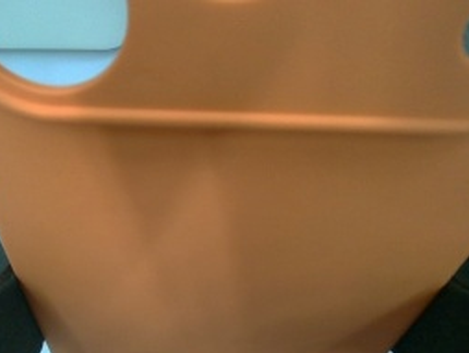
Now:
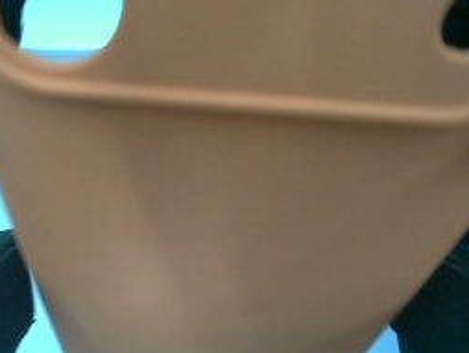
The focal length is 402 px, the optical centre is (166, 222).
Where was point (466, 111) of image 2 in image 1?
moved
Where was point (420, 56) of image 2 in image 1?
moved
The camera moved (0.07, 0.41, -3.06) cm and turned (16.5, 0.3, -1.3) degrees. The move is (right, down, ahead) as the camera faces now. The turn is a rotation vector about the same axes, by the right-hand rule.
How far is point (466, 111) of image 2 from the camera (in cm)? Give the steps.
Match in image 1: it moved, so can't triangulate
Estimated depth ≈ 4.7 cm
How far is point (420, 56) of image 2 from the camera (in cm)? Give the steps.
Match in image 1: it moved, so can't triangulate
Estimated depth ≈ 4.3 cm
